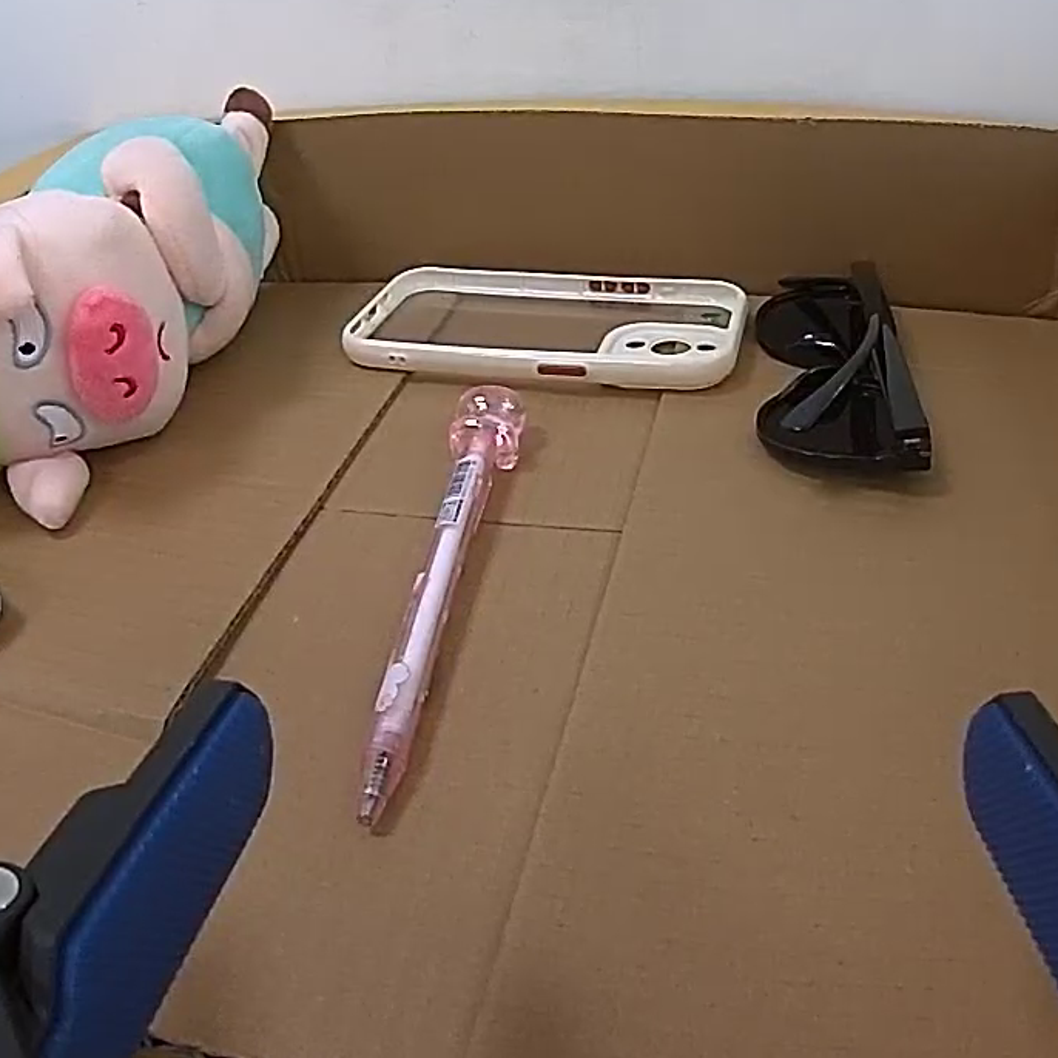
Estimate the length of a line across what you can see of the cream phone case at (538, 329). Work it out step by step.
Physical size ≈ 15.5 cm
Edges: (348, 320), (747, 339)
Size in pixels = √((747 − 348)² + (339 − 320)²) = 399 px
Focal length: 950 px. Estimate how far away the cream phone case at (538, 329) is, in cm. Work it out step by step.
Depth = focal length × physical size ÷ size in pixels = 950 × 15.5 ÷ 399 = 36.9 cm
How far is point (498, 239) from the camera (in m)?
0.40
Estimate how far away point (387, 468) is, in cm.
29.2
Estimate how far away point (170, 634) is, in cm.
22.4
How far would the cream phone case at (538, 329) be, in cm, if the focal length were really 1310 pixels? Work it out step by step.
Depth = focal length × physical size ÷ size in pixels = 1310 × 15.5 ÷ 399 = 50.9 cm
